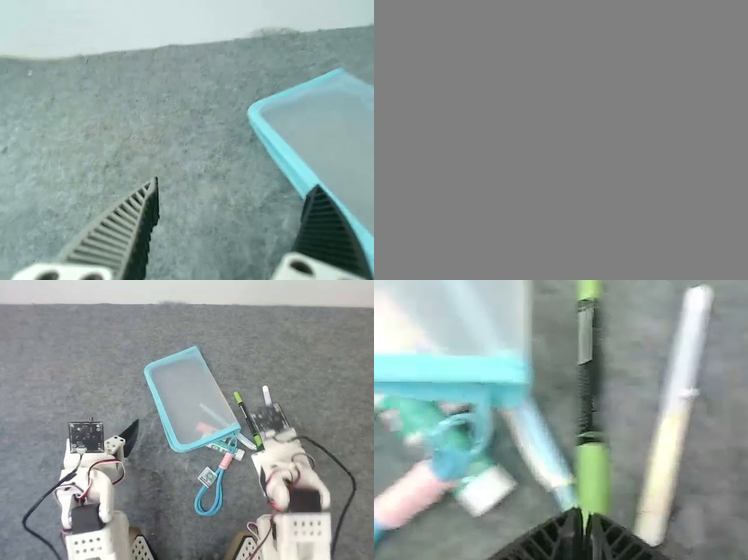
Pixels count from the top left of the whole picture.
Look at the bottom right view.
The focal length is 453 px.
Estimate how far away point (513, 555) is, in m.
0.11
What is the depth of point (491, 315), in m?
0.22
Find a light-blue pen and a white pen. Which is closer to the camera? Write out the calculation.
Light-blue pen: at (539, 452), depth ≈ 20.5 cm
White pen: at (675, 406), depth ≈ 22.8 cm
Comparison: 20.5 < 22.8
Closer: light-blue pen
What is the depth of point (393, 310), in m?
0.21
